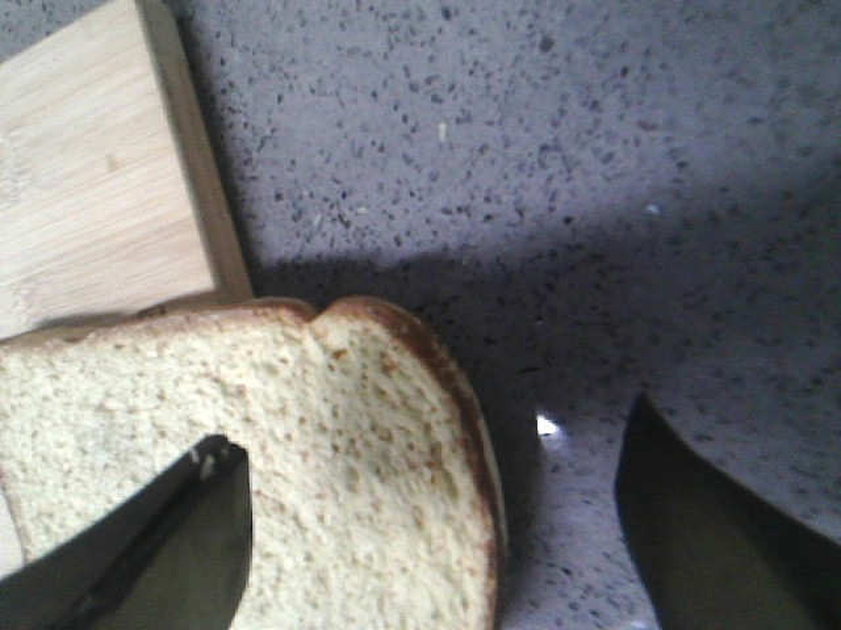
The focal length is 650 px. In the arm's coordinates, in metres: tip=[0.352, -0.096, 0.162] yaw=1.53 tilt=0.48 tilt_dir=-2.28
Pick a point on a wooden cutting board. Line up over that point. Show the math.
Wooden cutting board: at (114, 219)
Where the gripper would land: (482, 432)
Gap right in the image ~ -0.111 m
Gap up in the image ~ 0.053 m
Image right, in the arm's axes = (cos(yaw), sin(yaw)) = (cos(1.53), sin(1.53)) = (0.041, 0.999)
Image up, in the arm's axes = (-sin(yaw), cos(yaw)) = (-0.999, 0.041)
Move = gap right * image right + gap up * image up = -0.111 * (0.041, 0.999) + 0.053 * (-0.999, 0.041) = (-0.057, -0.109) m
Goal = tip + move = (0.352, -0.096) + (-0.057, -0.109) = (0.295, -0.205) m
Distance to move = sqrt((-0.057)**2 + (-0.109)**2) = 0.123 m
Lined up already (within 0.02 m)? 0.123 >= 0.02, so no
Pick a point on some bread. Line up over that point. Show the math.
Bread: at (351, 410)
Where the gripper would land: (482, 432)
Gap right in the image ~ -0.029 m
Gap up in the image ~ 0.005 m
Image right, in the arm's axes = (cos(yaw), sin(yaw)) = (cos(1.53), sin(1.53)) = (0.041, 0.999)
Image up, in the arm's axes = (-sin(yaw), cos(yaw)) = (-0.999, 0.041)
Move = gap right * image right + gap up * image up = -0.029 * (0.041, 0.999) + 0.005 * (-0.999, 0.041) = (-0.006, -0.029) m
Goal = tip + move = (0.352, -0.096) + (-0.006, -0.029) = (0.346, -0.125) m
Distance to move = sqrt((-0.006)**2 + (-0.029)**2) = 0.030 m
Lined up already (within 0.02 m)? 0.030 >= 0.02, so no
